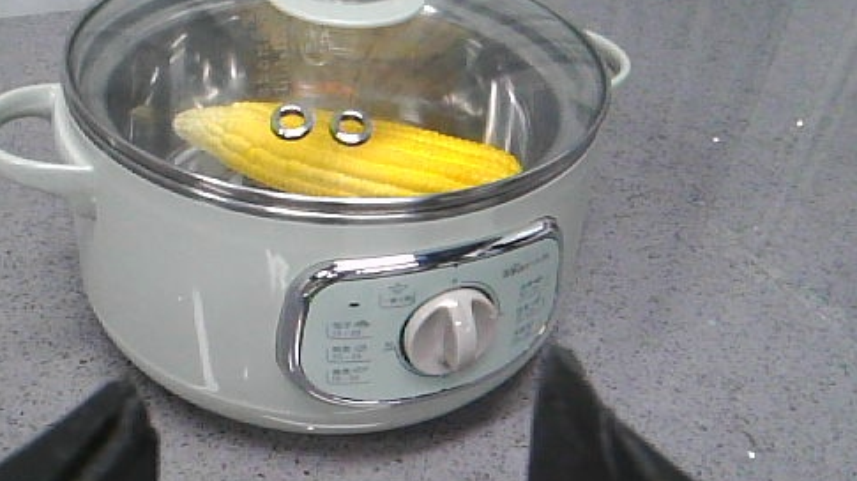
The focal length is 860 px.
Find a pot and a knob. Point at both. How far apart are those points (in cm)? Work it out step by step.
Pot: at (281, 308), depth ≈ 32.1 cm
Knob: at (451, 331), depth ≈ 32.3 cm
Difference across the image ≈ 6.4 cm
Depth difference = 32.3 − 32.1 = 0.2 cm
Straight-line distance = √(difference across the image² + depth difference²) = √(6.4² + 0.2²) = 6.4 cm
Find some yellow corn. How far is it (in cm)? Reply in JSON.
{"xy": [407, 160], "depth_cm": 40.8}
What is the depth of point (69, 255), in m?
0.481
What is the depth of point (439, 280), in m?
0.314
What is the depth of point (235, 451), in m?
0.383
